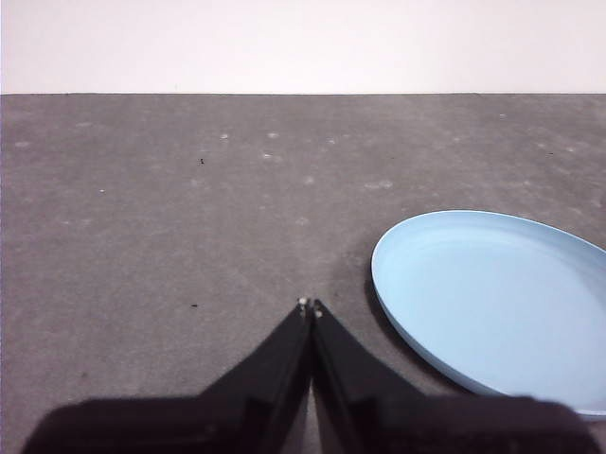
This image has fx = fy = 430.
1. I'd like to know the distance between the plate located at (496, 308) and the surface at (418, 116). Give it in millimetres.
451
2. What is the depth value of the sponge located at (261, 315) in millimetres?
not visible
